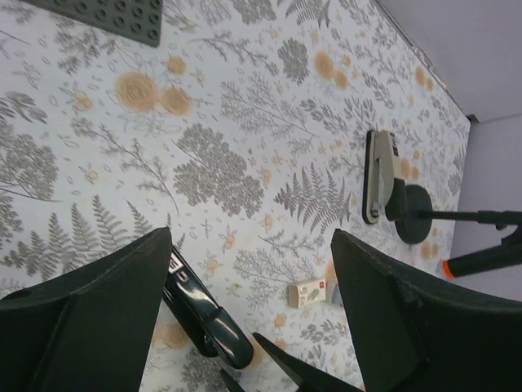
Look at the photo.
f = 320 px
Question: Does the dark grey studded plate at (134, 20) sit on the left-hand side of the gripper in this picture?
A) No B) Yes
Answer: B

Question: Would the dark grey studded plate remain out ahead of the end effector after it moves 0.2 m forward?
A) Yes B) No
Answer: A

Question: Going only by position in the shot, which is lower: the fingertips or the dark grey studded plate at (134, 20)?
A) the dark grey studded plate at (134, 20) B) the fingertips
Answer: B

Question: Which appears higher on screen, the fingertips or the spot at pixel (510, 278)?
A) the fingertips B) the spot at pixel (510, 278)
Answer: A

